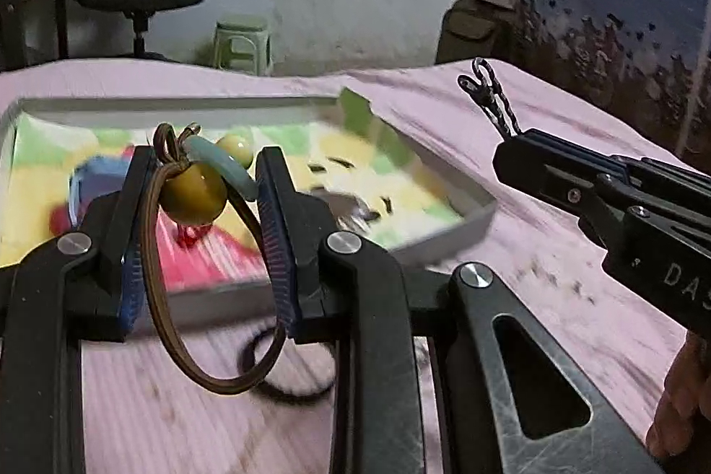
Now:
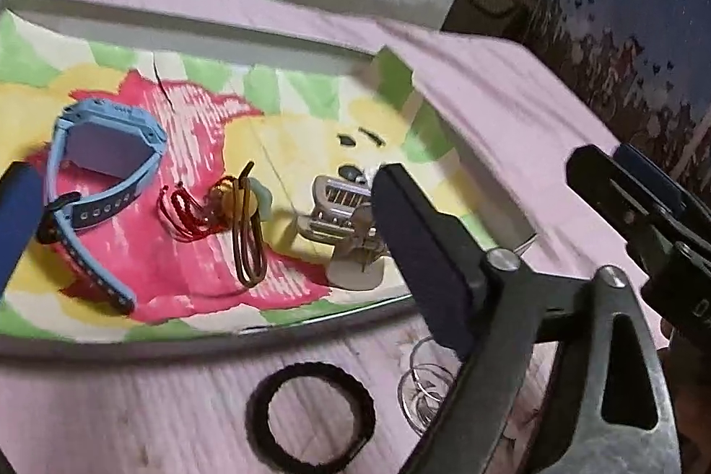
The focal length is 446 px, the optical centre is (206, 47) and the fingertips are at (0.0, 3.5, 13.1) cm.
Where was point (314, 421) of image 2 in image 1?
[298, 366]
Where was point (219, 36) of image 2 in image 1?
[201, 108]
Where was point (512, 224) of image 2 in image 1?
[479, 204]
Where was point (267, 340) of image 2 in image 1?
[246, 305]
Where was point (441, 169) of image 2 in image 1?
[408, 174]
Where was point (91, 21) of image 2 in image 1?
[91, 112]
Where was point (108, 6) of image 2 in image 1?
[104, 99]
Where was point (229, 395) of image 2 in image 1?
[224, 352]
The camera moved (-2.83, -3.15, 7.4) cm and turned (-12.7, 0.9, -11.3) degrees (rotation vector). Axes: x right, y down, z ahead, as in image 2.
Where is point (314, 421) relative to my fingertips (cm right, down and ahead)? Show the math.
In image 1: (298, 366)
Lens distortion: too large to triangulate
Depth by eye ≈ 12.5 cm
Right of the camera ≈ 4.3 cm
Down from the camera ≈ 14.8 cm
Offset = (right, down, depth) - fingertips = (4.3, 14.8, 12.5) - (0.0, 3.5, 13.1) = (4.3, 11.3, -0.6) cm
Would closing now pinch that exact spot? no
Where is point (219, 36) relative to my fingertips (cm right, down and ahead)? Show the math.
In image 1: (201, 108)
Lens distortion: small
Without the rotation = (201, 108) rotated by (12.7, -0.9, 11.3) degrees = (192, 6)
Parallax in y = 6 - 36 = -30 px
Pixels from centre = 6 - 47 = -41 px
Depth = (focal length * move down - pixels from centre * move ahead) / parallax = (446 * (-3.15) - (-41) * 7.4) / (-30) = (-1404.9 - (-303.4)) / (-30) = -1101.5 / (-30) = 36.7 cm
Right of the camera = (x - centre x) * depth / focal length = (219 - 206) * 36.7 / 446 = 1.1 cm
Down from the camera = (y - centre y) * depth / focal length = (36 - 47) * 36.7 / 446 = -0.9 cm
Offset = (right, down, depth) - fingertips = (1.1, -0.9, 36.7) - (0.0, 3.5, 13.1) = (1.1, -4.4, 23.6) cm
Would closing now pinch that exact spot? no
